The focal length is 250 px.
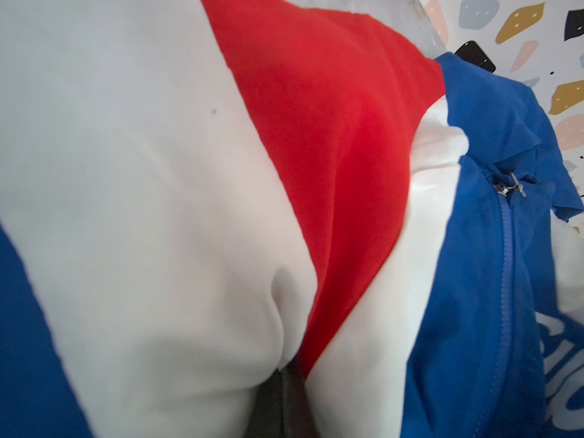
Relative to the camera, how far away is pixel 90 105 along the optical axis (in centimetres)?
6.3

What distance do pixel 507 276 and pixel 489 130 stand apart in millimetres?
110

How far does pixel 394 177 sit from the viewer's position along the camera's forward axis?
3.41 inches

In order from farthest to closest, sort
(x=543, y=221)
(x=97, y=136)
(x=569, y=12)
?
(x=569, y=12) → (x=543, y=221) → (x=97, y=136)

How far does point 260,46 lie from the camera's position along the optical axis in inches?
3.12

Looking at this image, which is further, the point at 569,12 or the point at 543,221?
the point at 569,12

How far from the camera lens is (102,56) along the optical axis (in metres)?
0.066

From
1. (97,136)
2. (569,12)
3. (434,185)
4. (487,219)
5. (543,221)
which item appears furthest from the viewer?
(569,12)

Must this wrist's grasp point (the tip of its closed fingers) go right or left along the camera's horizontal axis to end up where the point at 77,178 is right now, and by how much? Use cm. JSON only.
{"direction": "left", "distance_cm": 5.0}

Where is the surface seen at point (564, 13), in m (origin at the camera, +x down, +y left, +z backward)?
(-0.200, -0.283, -0.283)

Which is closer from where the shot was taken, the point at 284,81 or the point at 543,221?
the point at 284,81

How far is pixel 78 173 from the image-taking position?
6.1 centimetres

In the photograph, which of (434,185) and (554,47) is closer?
(434,185)

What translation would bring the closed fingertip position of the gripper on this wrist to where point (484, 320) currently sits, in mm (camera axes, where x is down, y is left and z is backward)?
(-8, -101, -34)

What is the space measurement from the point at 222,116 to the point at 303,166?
0.090ft

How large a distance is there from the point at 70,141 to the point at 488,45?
42.9 centimetres

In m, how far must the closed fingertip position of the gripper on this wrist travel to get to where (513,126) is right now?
0.233

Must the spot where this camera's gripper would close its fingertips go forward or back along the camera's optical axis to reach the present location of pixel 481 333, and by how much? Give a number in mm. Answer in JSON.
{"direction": "forward", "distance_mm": 31}

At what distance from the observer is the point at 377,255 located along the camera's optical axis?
0.281 ft

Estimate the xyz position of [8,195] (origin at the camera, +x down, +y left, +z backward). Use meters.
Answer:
(-0.005, 0.069, -0.056)

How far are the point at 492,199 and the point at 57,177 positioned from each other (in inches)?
8.76

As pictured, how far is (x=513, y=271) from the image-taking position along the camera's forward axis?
0.470 feet

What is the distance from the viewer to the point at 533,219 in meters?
0.183

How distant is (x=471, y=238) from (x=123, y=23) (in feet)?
0.574

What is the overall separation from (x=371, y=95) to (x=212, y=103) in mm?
53

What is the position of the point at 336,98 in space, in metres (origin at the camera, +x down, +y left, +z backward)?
(-0.035, -0.014, -0.080)

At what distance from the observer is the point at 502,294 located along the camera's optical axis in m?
0.135
